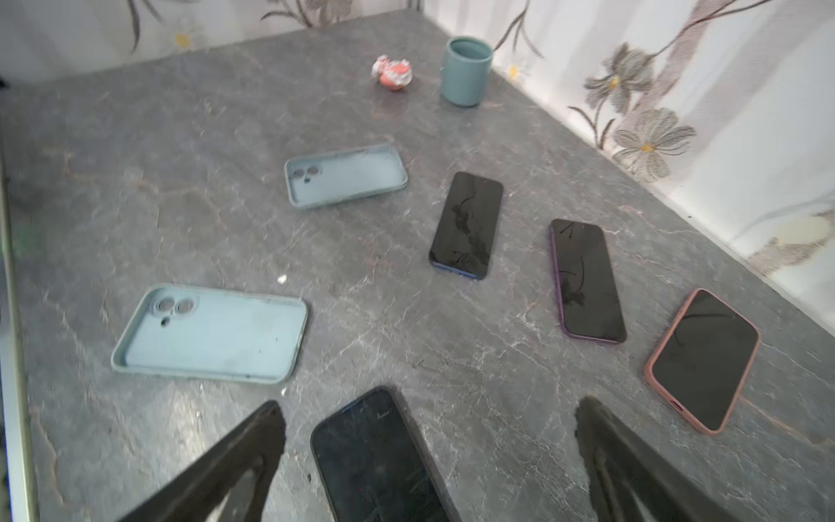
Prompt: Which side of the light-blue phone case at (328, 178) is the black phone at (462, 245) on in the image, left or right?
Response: Right

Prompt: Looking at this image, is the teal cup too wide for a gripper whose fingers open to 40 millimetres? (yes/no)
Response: Yes

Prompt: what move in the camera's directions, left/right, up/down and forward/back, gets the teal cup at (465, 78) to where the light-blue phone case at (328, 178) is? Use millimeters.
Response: Left: 189 millimetres / down: 163 millimetres / back: 73 millimetres

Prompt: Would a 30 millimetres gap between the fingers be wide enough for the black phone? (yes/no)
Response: No

